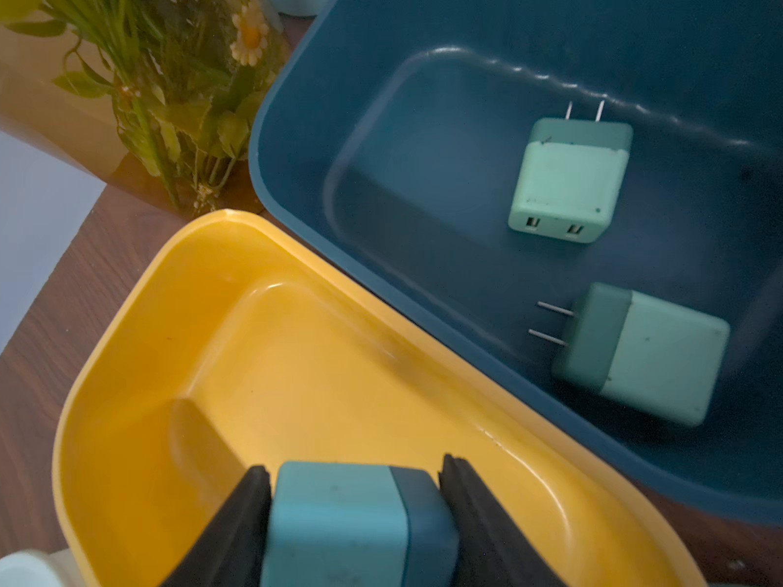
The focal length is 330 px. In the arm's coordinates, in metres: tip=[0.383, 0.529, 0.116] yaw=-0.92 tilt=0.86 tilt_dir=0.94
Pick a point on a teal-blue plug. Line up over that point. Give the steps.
Teal-blue plug: at (337, 519)
Spot straight below the gripper: (347, 483)
Offset right in the picture ≈ 0.007 m (as if seen from straight overhead; perspective puts the point's pixel left of the landing spot)
Offset up in the picture ≈ -0.002 m
Picture right, in the arm's axes = (cos(yaw), sin(yaw)) = (cos(-0.92), sin(-0.92)) = (0.606, -0.796)
Picture up, in the arm's axes = (-sin(yaw), cos(yaw)) = (0.796, 0.606)
Move = offset right × picture right + offset up × picture up = 0.007 × (0.606, -0.796) + (-0.002) × (0.796, 0.606) = (0.003, -0.007) m
New position = tip + move = (0.383, 0.529) + (0.003, -0.007) = (0.386, 0.522) m
Distance to move = √(0.003² + (-0.007)²) = 0.008 m
Lined up to begin with (within 0.02 m)? 0.008 < 0.02, so yes
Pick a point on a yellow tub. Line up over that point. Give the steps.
Yellow tub: at (293, 325)
Spot straight below the gripper: (347, 483)
Offset right in the picture ≈ -0.064 m
Offset up in the picture ≈ 0.070 m
Picture right, in the arm's axes = (cos(yaw), sin(yaw)) = (cos(-0.92), sin(-0.92)) = (0.606, -0.796)
Picture up, in the arm's axes = (-sin(yaw), cos(yaw)) = (0.796, 0.606)
Move = offset right × picture right + offset up × picture up = -0.064 × (0.606, -0.796) + 0.070 × (0.796, 0.606) = (0.017, 0.093) m
New position = tip + move = (0.383, 0.529) + (0.017, 0.093) = (0.400, 0.622) m
Distance to move = √(0.017² + 0.093²) = 0.095 m
Lined up to begin with (within 0.02 m)? 0.095 ≥ 0.02, so no
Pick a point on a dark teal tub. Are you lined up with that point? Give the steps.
Dark teal tub: at (420, 152)
Spot straight below the gripper: (347, 483)
Offset right in the picture ≈ 0.025 m
Offset up in the picture ≈ 0.175 m
Picture right, in the arm's axes = (cos(yaw), sin(yaw)) = (cos(-0.92), sin(-0.92)) = (0.606, -0.796)
Picture up, in the arm's axes = (-sin(yaw), cos(yaw)) = (0.796, 0.606)
Move = offset right × picture right + offset up × picture up = 0.025 × (0.606, -0.796) + 0.175 × (0.796, 0.606) = (0.154, 0.086) m
New position = tip + move = (0.383, 0.529) + (0.154, 0.086) = (0.537, 0.615) m
Distance to move = √(0.154² + 0.086²) = 0.176 m
Lined up (within 0.02 m)? 0.176 ≥ 0.02, so no
